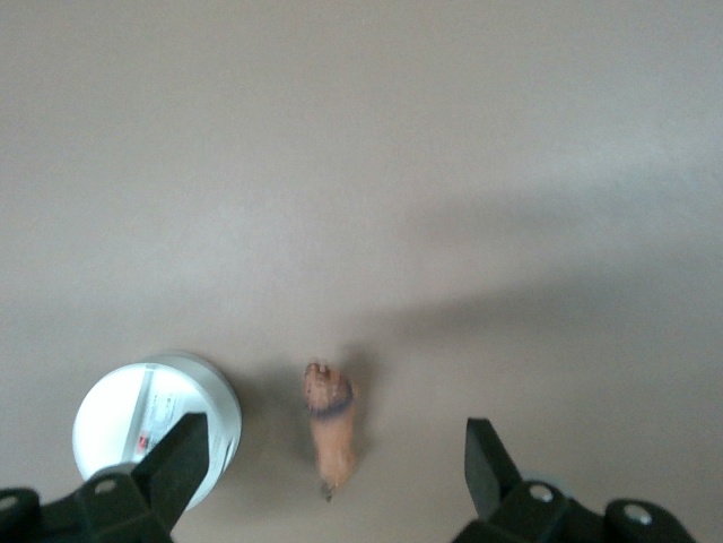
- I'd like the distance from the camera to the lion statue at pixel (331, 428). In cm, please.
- 29.4 cm.
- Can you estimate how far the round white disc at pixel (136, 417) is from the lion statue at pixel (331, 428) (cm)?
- 14.5 cm.
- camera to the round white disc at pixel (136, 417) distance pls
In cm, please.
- 31.5 cm.
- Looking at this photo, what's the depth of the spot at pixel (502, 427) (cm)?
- 35.0 cm.
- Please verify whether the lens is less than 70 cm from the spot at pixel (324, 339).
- Yes.
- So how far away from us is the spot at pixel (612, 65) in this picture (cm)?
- 32.2 cm.
